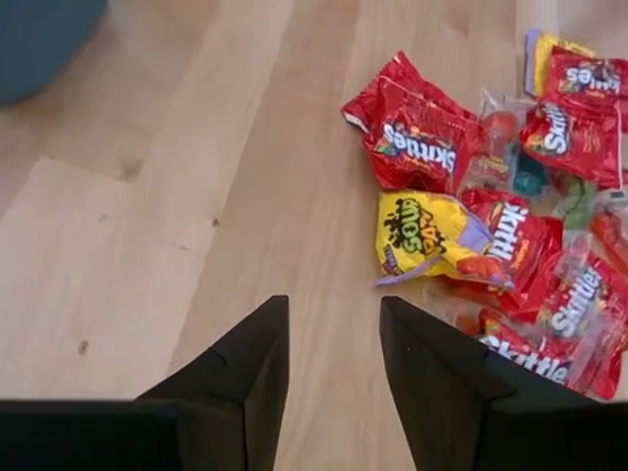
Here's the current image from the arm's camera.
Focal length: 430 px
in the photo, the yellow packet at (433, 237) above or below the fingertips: Above
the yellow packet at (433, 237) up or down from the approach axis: Down
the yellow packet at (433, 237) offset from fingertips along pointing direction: 0.117 m
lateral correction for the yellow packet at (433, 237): Right
